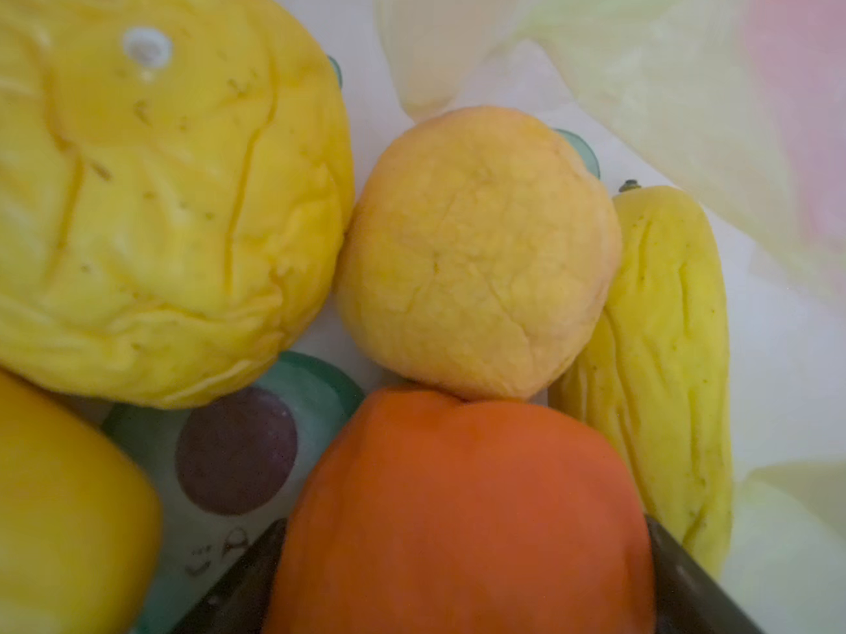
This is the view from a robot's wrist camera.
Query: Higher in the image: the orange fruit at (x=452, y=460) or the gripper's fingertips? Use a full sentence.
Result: The orange fruit at (x=452, y=460) is higher in the image.
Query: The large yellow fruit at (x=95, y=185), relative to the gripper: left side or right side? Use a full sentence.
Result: Relative to the end effector, the large yellow fruit at (x=95, y=185) falls on the left.
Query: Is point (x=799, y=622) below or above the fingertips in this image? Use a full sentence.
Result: Point (x=799, y=622) appears below the fingertips in the image.
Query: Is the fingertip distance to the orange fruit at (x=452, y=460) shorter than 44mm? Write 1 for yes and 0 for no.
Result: 1
